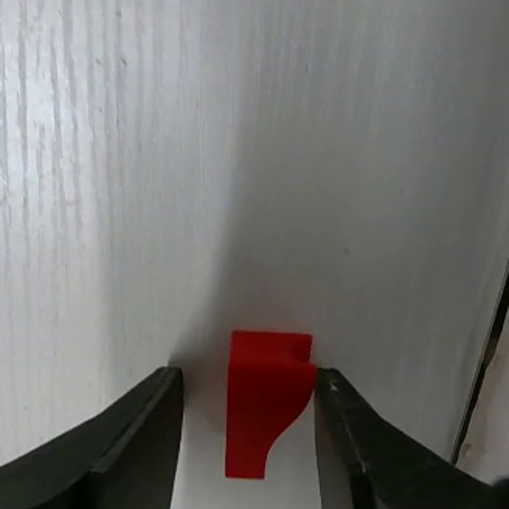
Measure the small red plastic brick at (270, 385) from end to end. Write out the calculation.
Physical span ~ 2.9 cm
Opposite edges: (267, 454), (274, 332)
Apparent span = sqrt((274 - 267)**2 + (454 - 332)**2) = 122 px
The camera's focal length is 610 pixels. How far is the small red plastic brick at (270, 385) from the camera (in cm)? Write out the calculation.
Distance = focal length * physical span / apparent span = 610 * 2.9 / 122 = 14.5 cm
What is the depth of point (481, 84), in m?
0.122
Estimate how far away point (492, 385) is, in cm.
14.9
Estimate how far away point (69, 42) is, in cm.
11.9
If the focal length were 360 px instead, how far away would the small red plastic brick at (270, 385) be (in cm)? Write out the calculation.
Distance = focal length * physical span / apparent span = 360 * 2.9 / 122 = 8.6 cm
